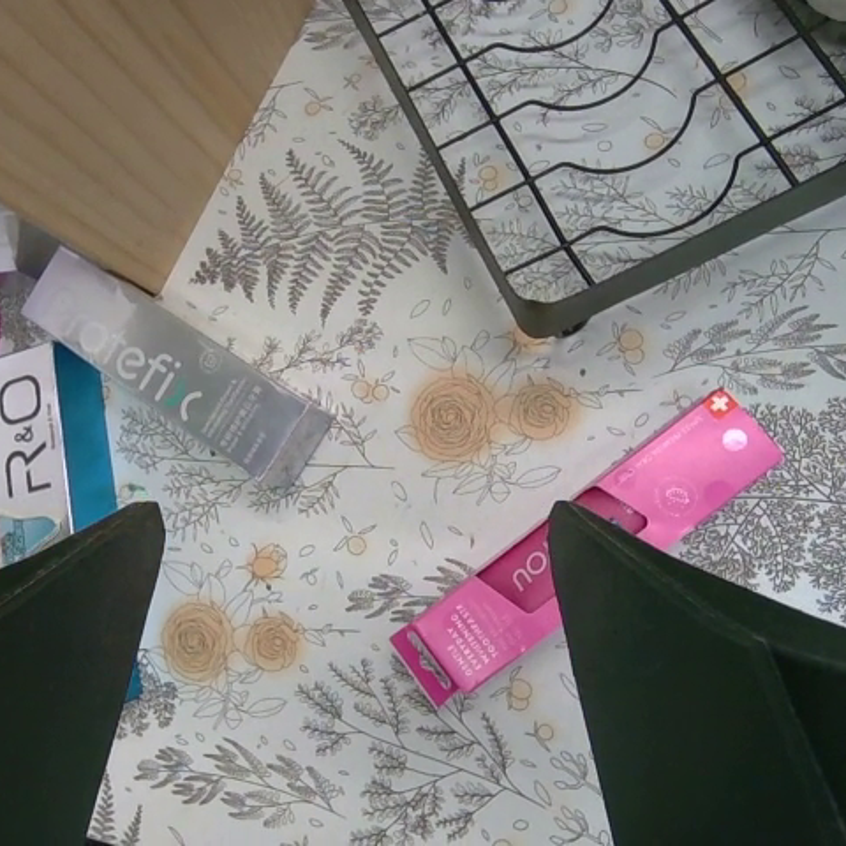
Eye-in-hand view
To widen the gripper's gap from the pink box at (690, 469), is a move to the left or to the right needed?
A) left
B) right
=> A) left
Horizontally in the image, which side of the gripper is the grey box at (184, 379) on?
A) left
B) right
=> A) left
